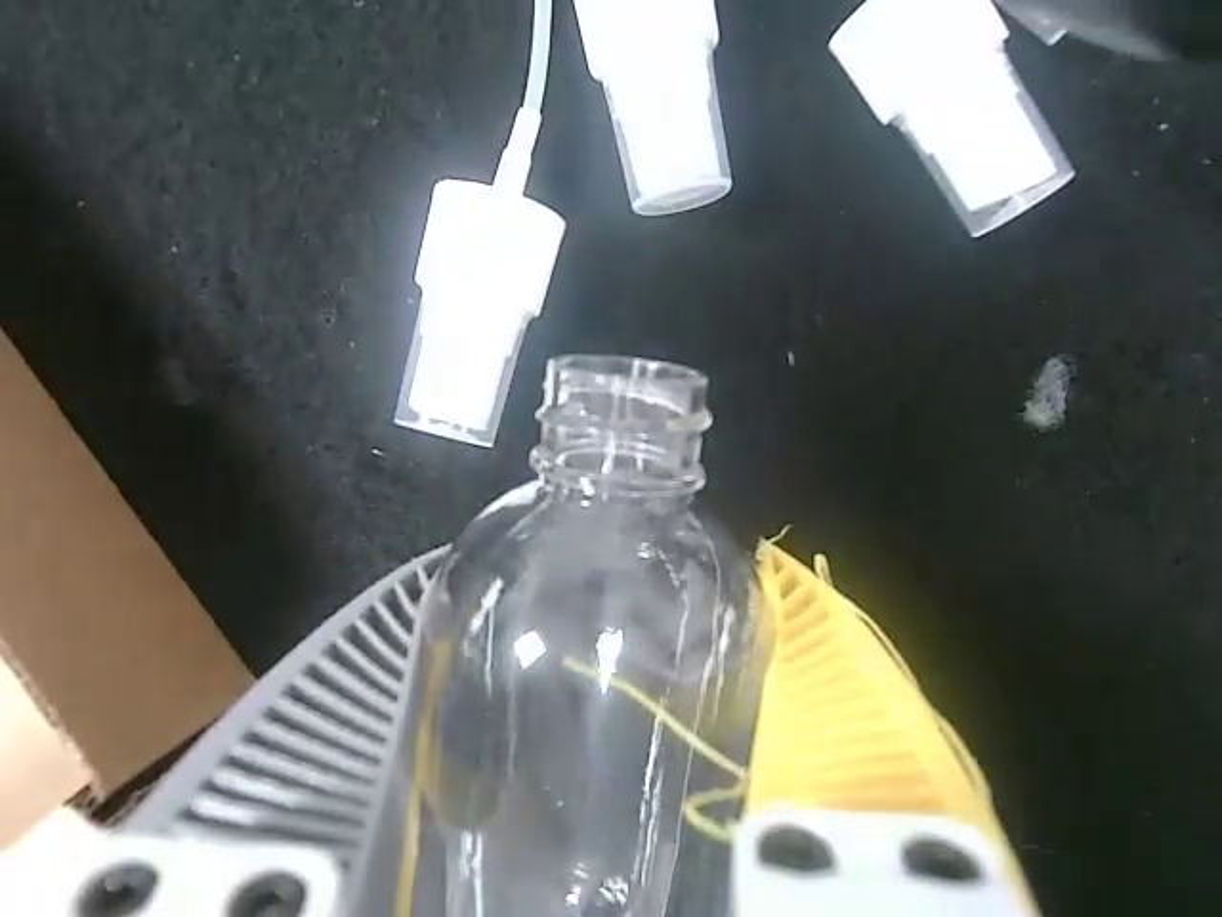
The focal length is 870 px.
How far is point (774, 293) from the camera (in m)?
0.16
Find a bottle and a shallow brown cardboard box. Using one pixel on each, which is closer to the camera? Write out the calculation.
Bottle: at (596, 631), depth ≈ 9.8 cm
Shallow brown cardboard box: at (117, 667), depth ≈ 14.6 cm
Comparison: 9.8 < 14.6
Answer: bottle
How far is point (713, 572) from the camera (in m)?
0.10
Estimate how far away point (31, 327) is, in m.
0.18
